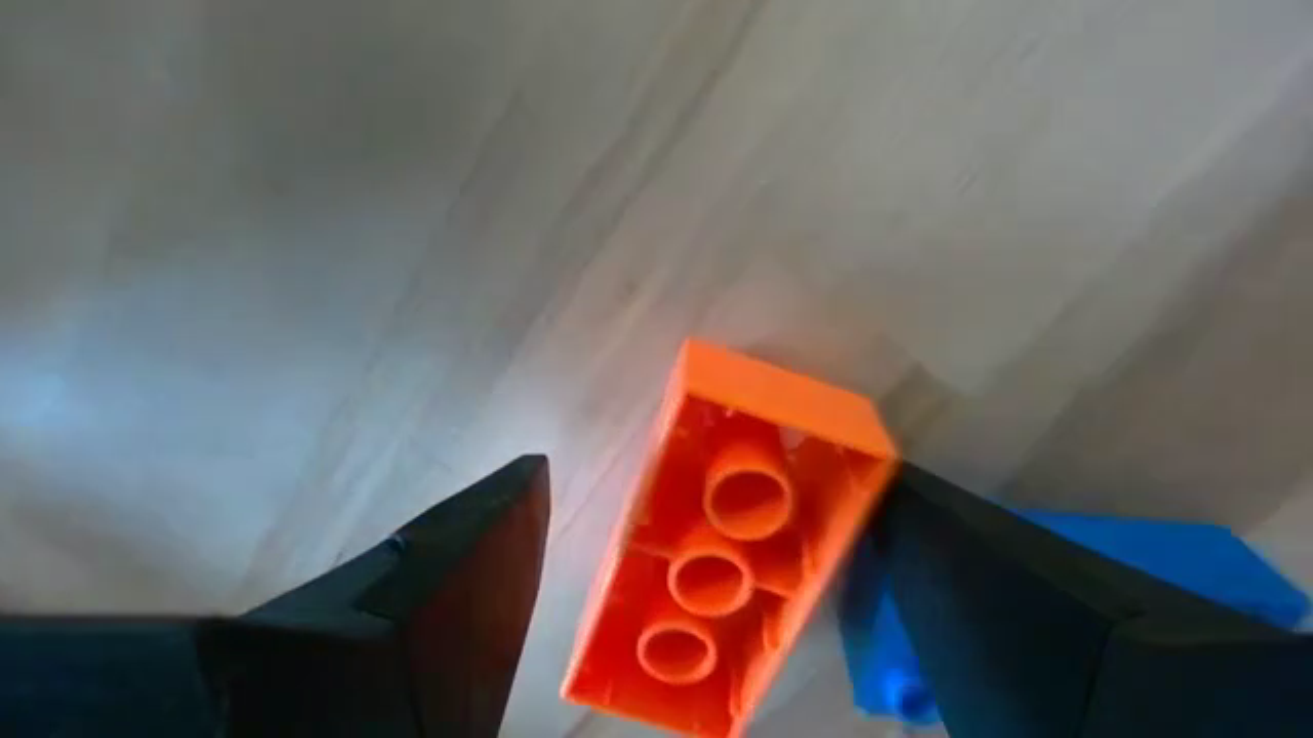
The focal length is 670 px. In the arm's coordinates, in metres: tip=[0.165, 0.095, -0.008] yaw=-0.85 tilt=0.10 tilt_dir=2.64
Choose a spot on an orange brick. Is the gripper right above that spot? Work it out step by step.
Orange brick: at (731, 544)
Where the gripper would land: (722, 490)
Offset right in the picture ≈ 0.002 m
Offset up in the picture ≈ -0.003 m
Picture right, in the arm's axes = (cos(yaw), sin(yaw)) = (cos(-0.85), sin(-0.85)) = (0.660, -0.751)
Picture up, in the arm's axes = (-sin(yaw), cos(yaw)) = (0.751, 0.660)
Move = offset right × picture right + offset up × picture up = 0.002 × (0.660, -0.751) + (-0.003) × (0.751, 0.660) = (-0.001, -0.003) m
Goal = tip + move = (0.165, 0.095) + (-0.001, -0.003) = (0.164, 0.092) m
Length of the move = √((-0.001)² + (-0.003)²) = 0.003 m
Lined up (within 0.02 m)? 0.003 < 0.02, so yes
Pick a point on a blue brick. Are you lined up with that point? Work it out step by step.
Blue brick: at (1180, 552)
Where the gripper would land: (722, 490)
Offset right in the picture ≈ 0.076 m
Offset up in the picture ≈ -0.010 m
Picture right, in the arm's axes = (cos(yaw), sin(yaw)) = (cos(-0.85), sin(-0.85)) = (0.660, -0.751)
Picture up, in the arm's axes = (-sin(yaw), cos(yaw)) = (0.751, 0.660)
Move = offset right × picture right + offset up × picture up = 0.076 × (0.660, -0.751) + (-0.010) × (0.751, 0.660) = (0.043, -0.064) m
Goal = tip + move = (0.165, 0.095) + (0.043, -0.064) = (0.208, 0.031) m
Length of the move = √(0.043² + (-0.064)²) = 0.077 m
Lined up (within 0.02 m)? 0.077 ≥ 0.02, so no
